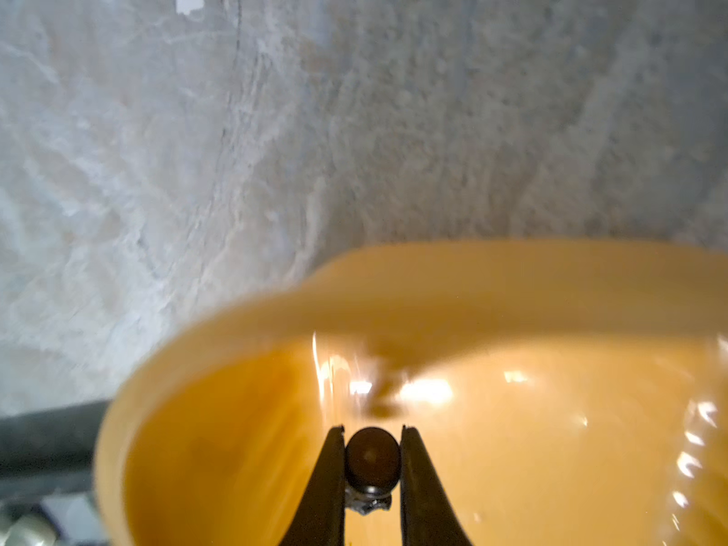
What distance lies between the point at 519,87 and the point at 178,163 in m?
0.106

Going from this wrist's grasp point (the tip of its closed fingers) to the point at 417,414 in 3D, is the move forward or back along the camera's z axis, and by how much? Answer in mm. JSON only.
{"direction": "forward", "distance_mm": 19}

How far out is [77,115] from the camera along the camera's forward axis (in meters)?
0.104

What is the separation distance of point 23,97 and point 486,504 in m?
0.216

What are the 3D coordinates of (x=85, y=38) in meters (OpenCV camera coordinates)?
(-0.084, -0.067, 0.095)

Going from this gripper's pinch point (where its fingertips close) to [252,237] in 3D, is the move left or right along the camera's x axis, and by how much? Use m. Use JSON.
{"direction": "left", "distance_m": 0.040}

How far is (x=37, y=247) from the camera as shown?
12.5 centimetres

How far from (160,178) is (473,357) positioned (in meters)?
0.120

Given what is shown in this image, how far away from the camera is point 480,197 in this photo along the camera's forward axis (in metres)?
0.090

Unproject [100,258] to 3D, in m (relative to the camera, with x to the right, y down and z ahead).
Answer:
(-0.101, -0.005, 0.122)

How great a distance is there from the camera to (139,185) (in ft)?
0.356

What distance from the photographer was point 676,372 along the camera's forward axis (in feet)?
0.303

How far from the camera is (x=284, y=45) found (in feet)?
0.282

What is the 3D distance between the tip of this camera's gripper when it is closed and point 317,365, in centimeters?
3.2

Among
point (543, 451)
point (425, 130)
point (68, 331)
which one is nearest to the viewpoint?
point (425, 130)

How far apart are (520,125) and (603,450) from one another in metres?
0.107

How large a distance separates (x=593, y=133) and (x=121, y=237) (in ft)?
0.516

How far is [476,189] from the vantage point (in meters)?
0.089

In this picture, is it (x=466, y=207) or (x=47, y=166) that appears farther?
(x=47, y=166)

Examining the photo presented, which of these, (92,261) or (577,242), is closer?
(577,242)

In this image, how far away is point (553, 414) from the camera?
10.4 centimetres

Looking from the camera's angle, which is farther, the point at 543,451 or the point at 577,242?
the point at 543,451

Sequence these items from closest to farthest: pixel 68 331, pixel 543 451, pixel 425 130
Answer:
pixel 425 130 < pixel 543 451 < pixel 68 331

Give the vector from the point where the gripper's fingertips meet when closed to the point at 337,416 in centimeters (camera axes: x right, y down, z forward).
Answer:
(-1.2, 0.3, 2.5)

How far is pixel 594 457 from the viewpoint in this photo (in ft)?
0.351

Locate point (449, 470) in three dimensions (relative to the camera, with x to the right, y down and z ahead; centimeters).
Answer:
(3.4, 7.2, 12.0)

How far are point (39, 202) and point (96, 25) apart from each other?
6.5 cm
